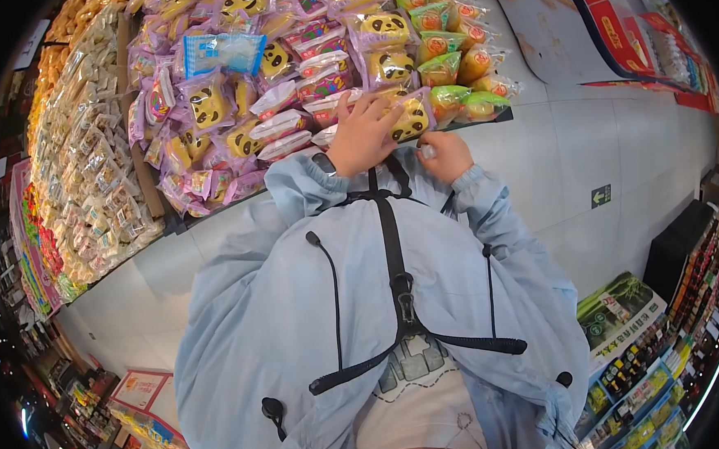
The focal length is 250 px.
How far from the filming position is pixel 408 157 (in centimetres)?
52.7

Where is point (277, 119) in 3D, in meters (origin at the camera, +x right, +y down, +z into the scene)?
(-0.141, -0.184, 0.396)

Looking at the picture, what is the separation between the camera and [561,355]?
142 millimetres

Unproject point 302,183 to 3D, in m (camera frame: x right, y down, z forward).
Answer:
(-0.071, -0.052, 0.310)

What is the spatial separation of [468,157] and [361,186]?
0.586ft

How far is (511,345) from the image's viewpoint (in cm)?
11.3

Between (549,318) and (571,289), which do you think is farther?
(571,289)

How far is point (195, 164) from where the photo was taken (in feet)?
1.57

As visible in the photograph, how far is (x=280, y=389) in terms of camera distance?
0.458 ft

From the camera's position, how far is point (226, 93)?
1.324 feet

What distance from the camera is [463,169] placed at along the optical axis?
0.36 metres

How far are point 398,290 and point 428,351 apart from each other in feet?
0.18

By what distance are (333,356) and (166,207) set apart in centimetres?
58.3

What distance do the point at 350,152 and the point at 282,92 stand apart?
193 mm

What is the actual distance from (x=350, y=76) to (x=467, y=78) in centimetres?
23.0

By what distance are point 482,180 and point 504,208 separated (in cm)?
5.7

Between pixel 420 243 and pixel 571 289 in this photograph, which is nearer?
pixel 420 243

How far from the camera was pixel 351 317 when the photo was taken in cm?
17.6

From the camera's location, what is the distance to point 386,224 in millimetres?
234

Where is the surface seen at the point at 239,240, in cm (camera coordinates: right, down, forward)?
(-15.7, 1.9, 30.4)
